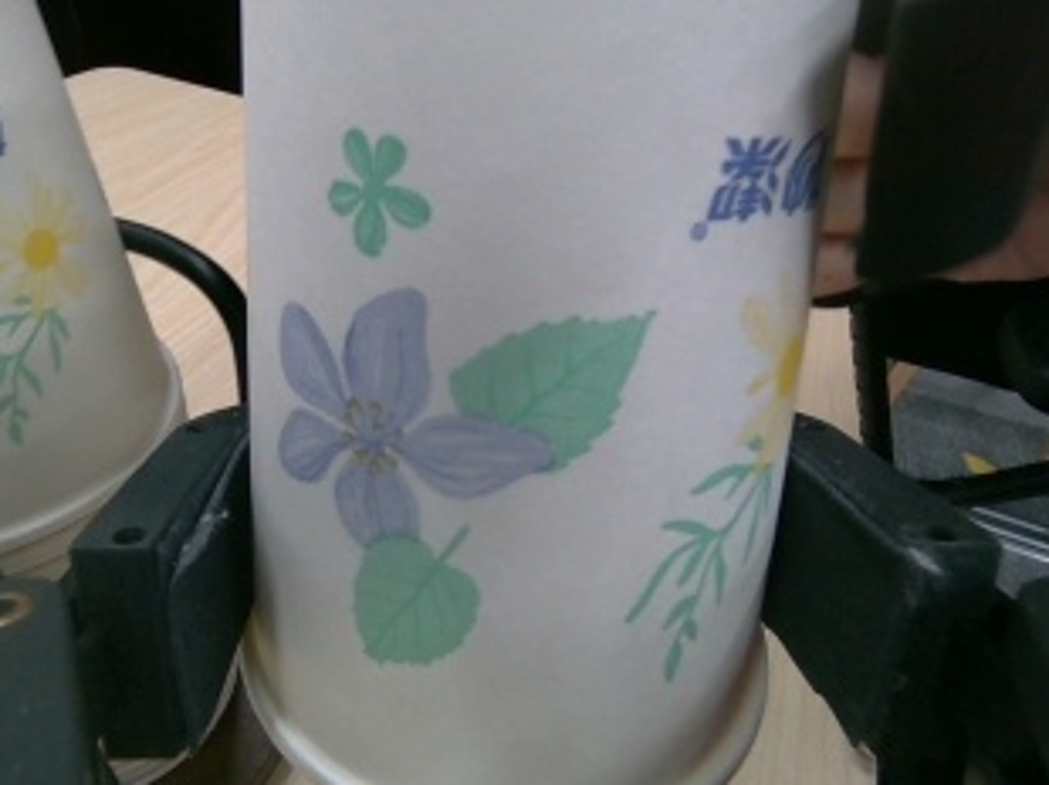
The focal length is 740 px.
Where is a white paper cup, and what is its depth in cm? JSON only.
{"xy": [539, 164], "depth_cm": 4.8}
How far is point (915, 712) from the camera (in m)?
0.06
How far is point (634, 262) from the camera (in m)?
0.05
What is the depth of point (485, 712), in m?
0.06
